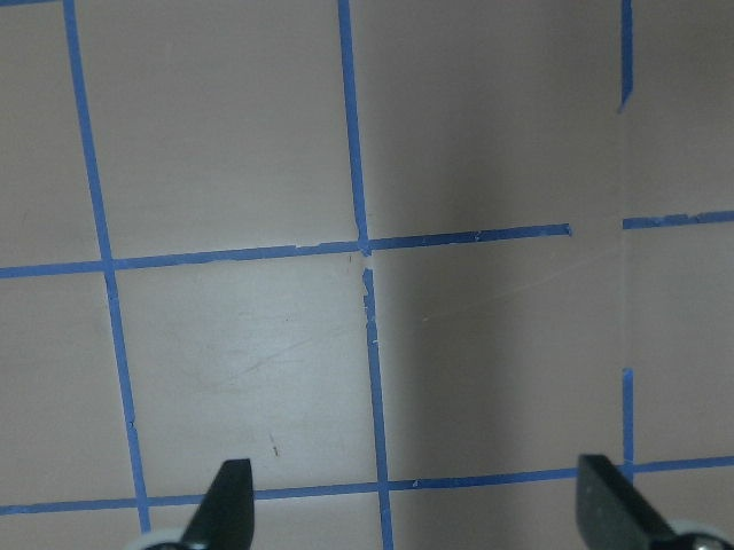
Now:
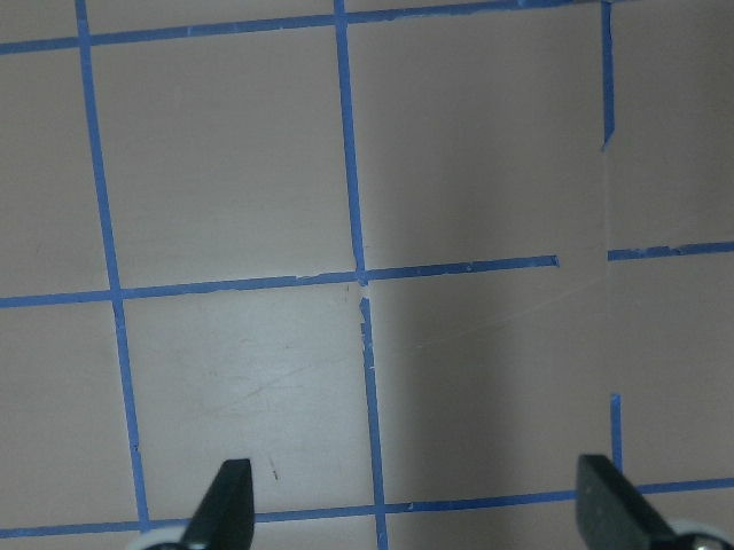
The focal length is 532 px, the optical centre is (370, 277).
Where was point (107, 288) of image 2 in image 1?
[98, 258]
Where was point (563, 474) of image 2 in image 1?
[573, 452]
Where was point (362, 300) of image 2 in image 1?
[365, 271]
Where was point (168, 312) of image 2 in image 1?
[162, 283]
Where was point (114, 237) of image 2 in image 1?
[104, 205]
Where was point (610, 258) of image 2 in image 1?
[625, 226]
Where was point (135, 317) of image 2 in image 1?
[129, 289]
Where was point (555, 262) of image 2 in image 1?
[567, 231]
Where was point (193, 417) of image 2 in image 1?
[190, 392]
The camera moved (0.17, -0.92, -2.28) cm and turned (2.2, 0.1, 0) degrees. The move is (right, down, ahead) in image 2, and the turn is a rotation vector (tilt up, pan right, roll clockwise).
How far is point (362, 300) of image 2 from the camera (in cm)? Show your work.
In image 1: (365, 271)
Lens distortion: small
Corrected for the turn = (365, 271) rotated by (-2.2, -0.1, 0) degrees = (364, 291)
Parallax in y = 291 − 300 = -9 px, too small to triangulate
Depth ≈ 51.6 cm
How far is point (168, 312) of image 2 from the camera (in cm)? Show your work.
In image 1: (162, 283)
Lens distortion: small
Corrected for the turn = (162, 283) rotated by (-2.2, -0.1, 0) degrees = (161, 303)
Parallax in y = 303 − 312 = -9 px, too small to triangulate
Depth ≈ 51.9 cm
